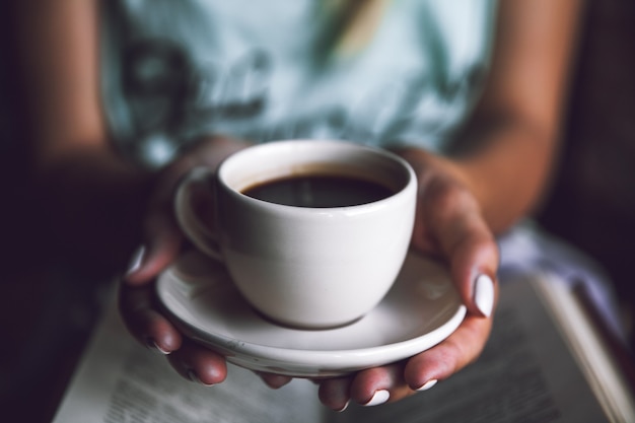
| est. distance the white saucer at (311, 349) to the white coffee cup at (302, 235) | 0.05 metres |
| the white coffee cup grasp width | 0.09 metres |
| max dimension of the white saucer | 0.14 metres |
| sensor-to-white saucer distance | 0.44 metres |
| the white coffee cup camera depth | 0.42 metres |
